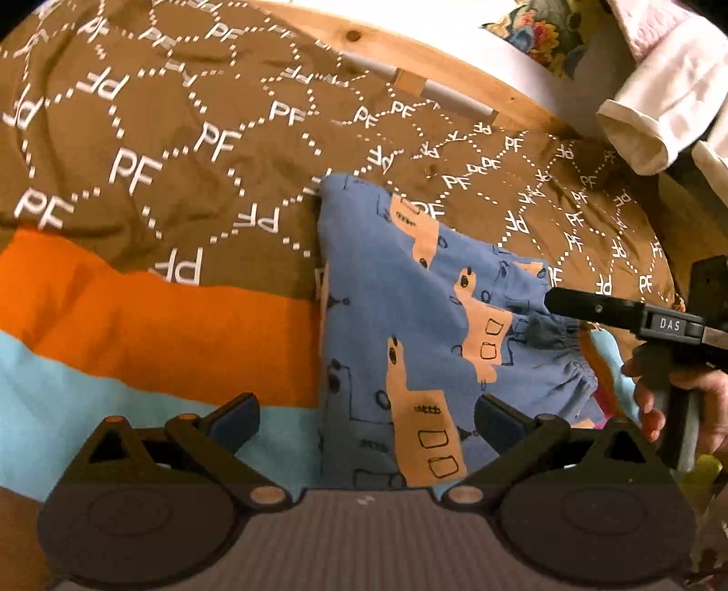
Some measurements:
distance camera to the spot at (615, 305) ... 176 mm
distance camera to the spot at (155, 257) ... 171 mm
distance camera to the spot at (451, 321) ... 195 mm
